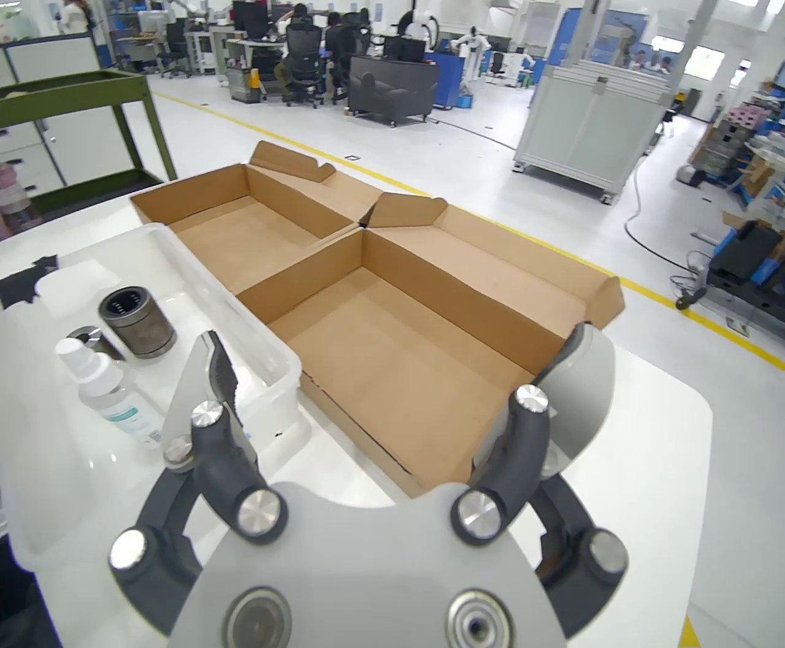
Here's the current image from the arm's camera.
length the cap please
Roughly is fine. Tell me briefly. About 48 mm, I think.
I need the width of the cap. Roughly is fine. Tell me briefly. Somewhere near 26 mm.
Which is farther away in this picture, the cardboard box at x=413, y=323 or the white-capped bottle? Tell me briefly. The cardboard box sits farther back.
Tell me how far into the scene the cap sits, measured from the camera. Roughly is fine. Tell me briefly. It's about 199 mm away.
